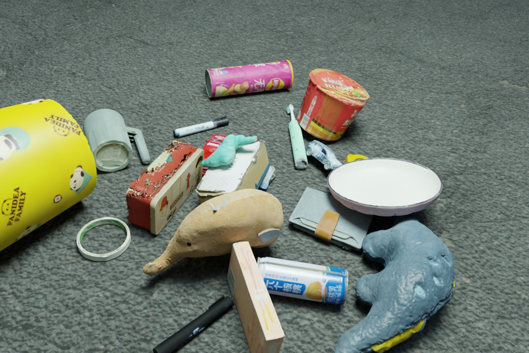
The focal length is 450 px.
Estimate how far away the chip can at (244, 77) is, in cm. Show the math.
Edges: (206, 83), (293, 74)
Actual size across the view ≈ 21.7 cm
Size in pixels = √((293 − 206)² + (83 − 74)²) = 87 px
Depth = focal length × actual size ÷ size in pixels = 450 × 21.7 ÷ 87 = 112.2 cm
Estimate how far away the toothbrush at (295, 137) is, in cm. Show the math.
Edges: (291, 104), (302, 169)
Actual size across the view ≈ 14.5 cm
Size in pixels = √((302 − 291)² + (169 − 104)²) = 66 px
Depth = focal length × actual size ÷ size in pixels = 450 × 14.5 ÷ 66 = 98.9 cm
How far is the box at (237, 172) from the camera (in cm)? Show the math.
Edges: (196, 187), (269, 163)
Actual size across the view ≈ 14.0 cm
Size in pixels = √((269 − 196)² + (187 − 163)²) = 77 px
Depth = focal length × actual size ÷ size in pixels = 450 × 14.0 ÷ 77 = 81.8 cm
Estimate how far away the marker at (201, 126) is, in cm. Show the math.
Edges: (173, 134), (228, 120)
Actual size across the view ≈ 12.6 cm
Size in pixels = √((228 − 173)² + (134 − 120)²) = 57 px
Depth = focal length × actual size ÷ size in pixels = 450 × 12.6 ÷ 57 = 99.5 cm
